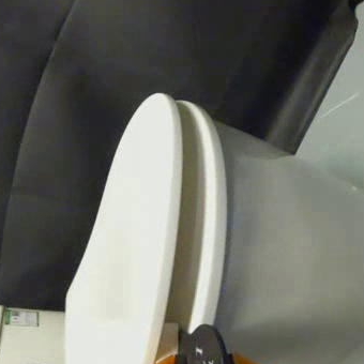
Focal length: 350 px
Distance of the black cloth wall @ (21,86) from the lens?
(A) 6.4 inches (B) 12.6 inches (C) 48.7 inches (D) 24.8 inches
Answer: D
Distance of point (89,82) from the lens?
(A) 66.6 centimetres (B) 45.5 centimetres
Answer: A
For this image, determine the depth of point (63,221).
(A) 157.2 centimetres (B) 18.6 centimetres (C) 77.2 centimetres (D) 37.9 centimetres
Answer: C
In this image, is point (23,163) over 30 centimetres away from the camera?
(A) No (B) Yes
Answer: B
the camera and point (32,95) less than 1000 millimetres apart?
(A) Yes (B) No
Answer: A
